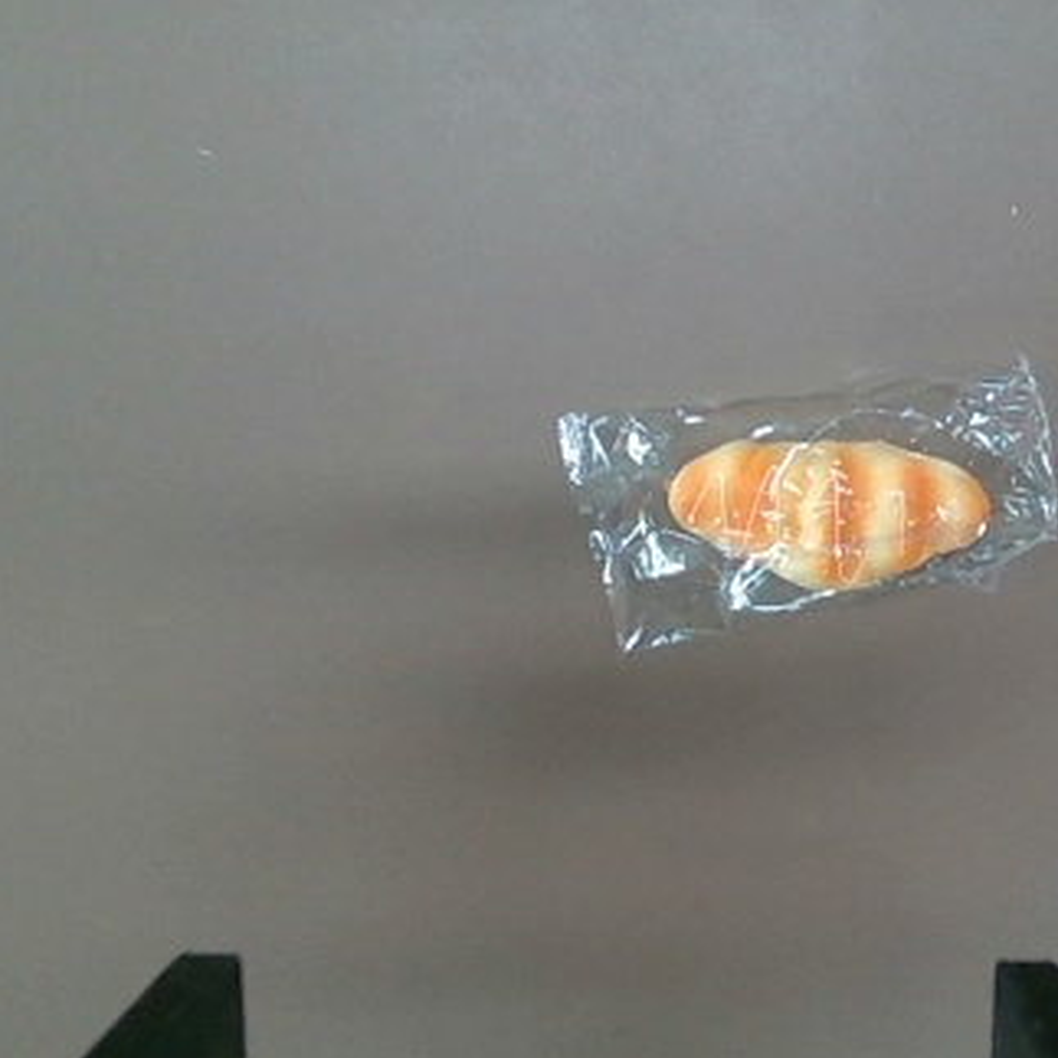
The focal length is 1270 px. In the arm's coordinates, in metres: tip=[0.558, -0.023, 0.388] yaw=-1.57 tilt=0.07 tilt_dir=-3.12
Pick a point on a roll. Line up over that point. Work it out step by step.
Roll: at (830, 509)
Where the gripper would land: (667, 413)
Gap right in the image ≈ 0.067 m
Gap up in the image ≈ -0.034 m
Image right, in the arm's axes = (cos(yaw), sin(yaw)) = (cos(-1.57), sin(-1.57)) = (0.001, -1.000)
Image up, in the arm's axes = (-sin(yaw), cos(yaw)) = (1.000, 0.001)
Move = gap right · image right + gap up · image up = 0.067 · (0.001, -1.000) + (-0.034) · (1.000, 0.001) = (-0.034, -0.067) m
Target = tip + move = (0.558, -0.023) + (-0.034, -0.067) = (0.524, -0.090) m
Distance to move = √((-0.034)² + (-0.067)²) = 0.075 m
Lined up to begin with (within 0.02 m)? 0.075 ≥ 0.02, so no
